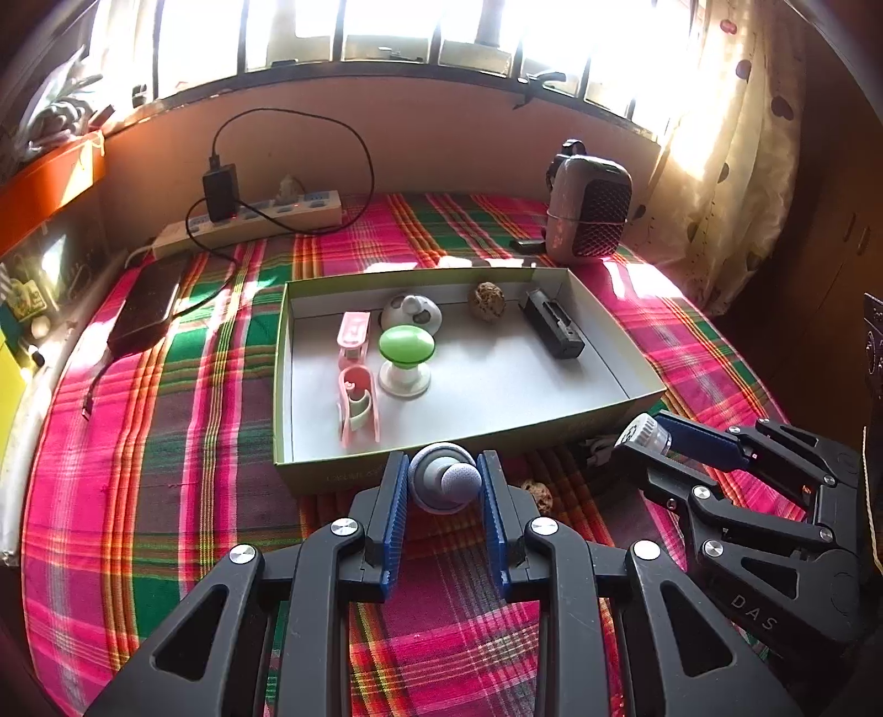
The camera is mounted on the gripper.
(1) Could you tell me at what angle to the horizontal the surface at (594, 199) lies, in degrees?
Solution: 80
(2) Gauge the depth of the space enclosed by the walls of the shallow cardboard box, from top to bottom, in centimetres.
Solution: 3
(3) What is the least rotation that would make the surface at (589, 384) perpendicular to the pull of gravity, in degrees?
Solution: 1
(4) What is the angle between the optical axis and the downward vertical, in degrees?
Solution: 45
